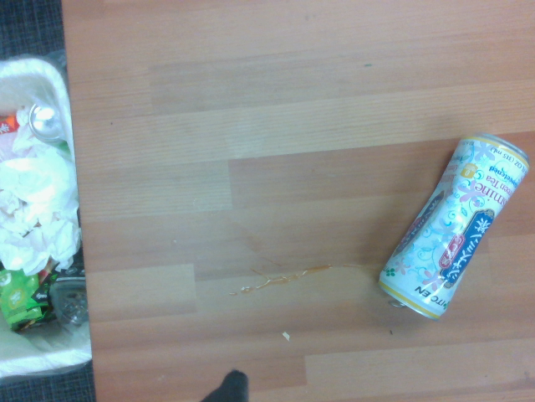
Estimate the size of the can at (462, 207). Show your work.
True size ~ 13.9 cm
Opposite edges: (405, 305), (502, 140)
Size in the image = sqrt((502 - 405)**2 + (305 - 140)**2) = 191 px
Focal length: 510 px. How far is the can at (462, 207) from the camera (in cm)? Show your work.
Distance = focal length * true size / size in the image = 510 * 13.9 / 191 = 37.1 cm
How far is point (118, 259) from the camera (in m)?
0.429
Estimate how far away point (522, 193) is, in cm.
41.9
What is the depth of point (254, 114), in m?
0.430
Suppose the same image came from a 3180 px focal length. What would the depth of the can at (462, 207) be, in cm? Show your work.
Distance = focal length * true size / size in the image = 3180 * 13.9 / 191 = 231.4 cm
